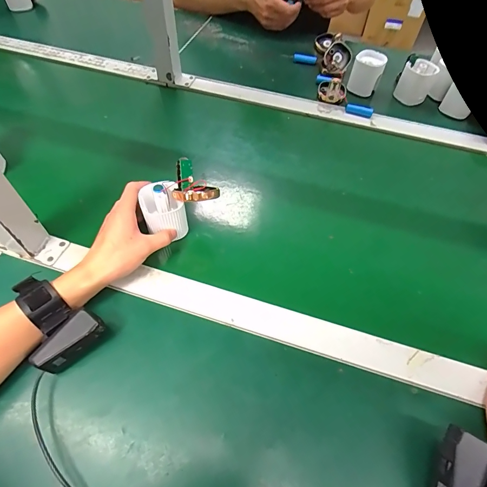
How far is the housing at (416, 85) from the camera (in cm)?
64.9
